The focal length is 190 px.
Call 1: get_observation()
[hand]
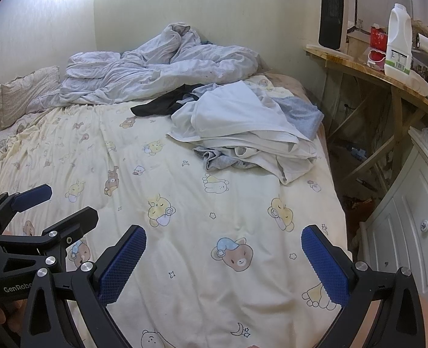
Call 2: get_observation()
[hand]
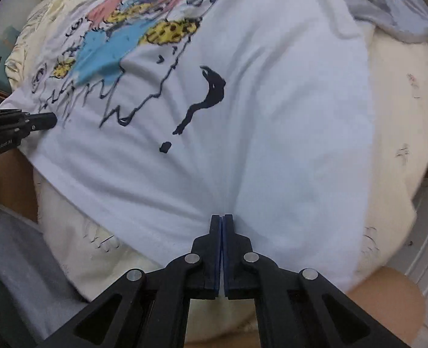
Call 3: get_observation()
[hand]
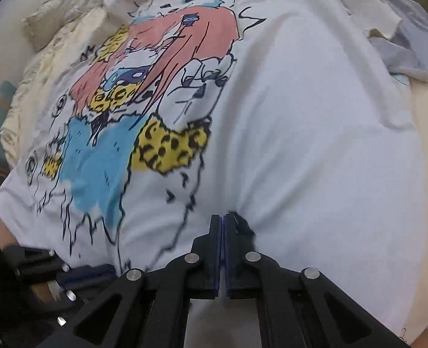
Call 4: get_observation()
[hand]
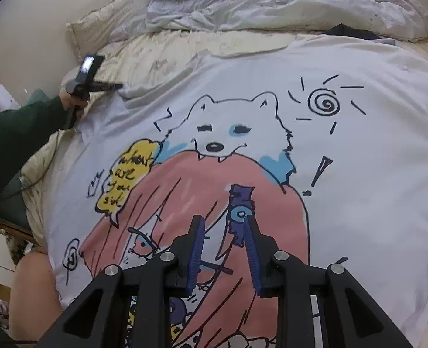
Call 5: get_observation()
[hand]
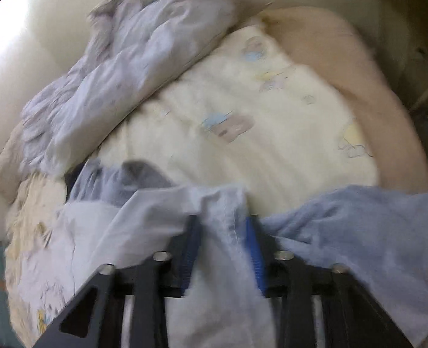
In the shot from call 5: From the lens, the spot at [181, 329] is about 10.4 centimeters away.
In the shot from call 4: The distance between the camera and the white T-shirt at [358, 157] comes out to 14.2 centimeters.
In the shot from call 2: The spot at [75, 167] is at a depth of 16.2 centimeters.
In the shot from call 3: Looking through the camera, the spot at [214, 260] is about 8.3 centimeters away.
